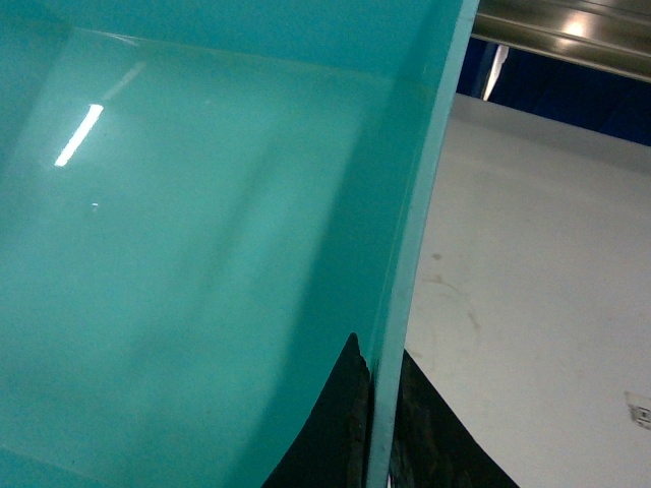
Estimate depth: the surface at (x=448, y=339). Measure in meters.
0.277

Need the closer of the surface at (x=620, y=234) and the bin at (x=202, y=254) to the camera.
bin at (x=202, y=254)

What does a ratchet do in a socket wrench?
It lets the handle swing back without turning the fastener the other way.

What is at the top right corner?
It is a shiny metallic bar or rail.

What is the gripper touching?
It appears to be gripping the rim of a teal container.

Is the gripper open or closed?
It looks nearly closed, with its fingers on either side of a thin edge.

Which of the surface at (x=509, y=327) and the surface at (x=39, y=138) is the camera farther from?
surface at (x=509, y=327)

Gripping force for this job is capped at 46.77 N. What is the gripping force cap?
The gripping force is capped at 46.77 N.

